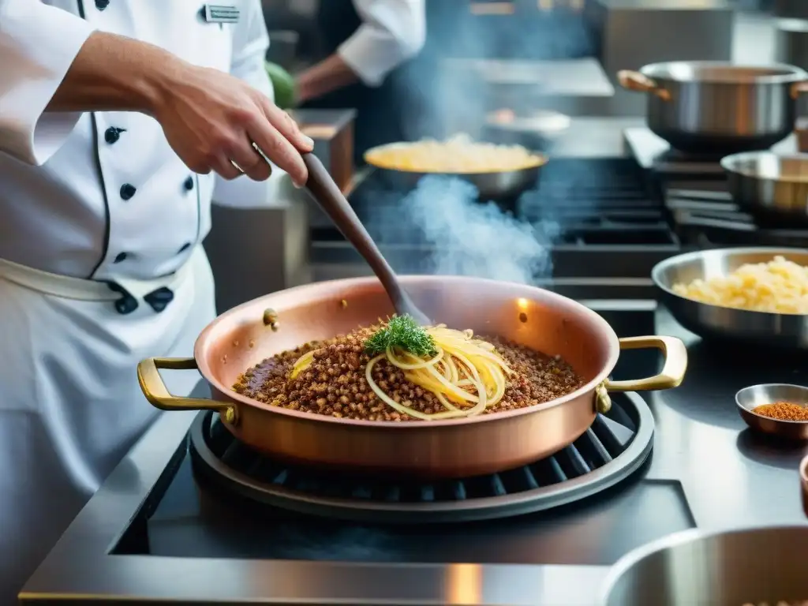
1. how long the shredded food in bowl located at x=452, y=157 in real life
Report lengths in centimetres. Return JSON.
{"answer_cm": 25.9}
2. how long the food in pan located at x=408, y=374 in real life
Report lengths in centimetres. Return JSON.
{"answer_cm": 28.1}
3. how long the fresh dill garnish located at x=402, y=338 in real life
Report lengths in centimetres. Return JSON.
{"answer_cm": 5.7}
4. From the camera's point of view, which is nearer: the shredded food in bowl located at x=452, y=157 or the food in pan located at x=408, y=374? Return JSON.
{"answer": "food in pan"}
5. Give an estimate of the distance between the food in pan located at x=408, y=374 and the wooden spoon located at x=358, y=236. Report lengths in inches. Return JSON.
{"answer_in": 8.0}
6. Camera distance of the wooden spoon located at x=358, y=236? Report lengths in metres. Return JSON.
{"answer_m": 1.440}
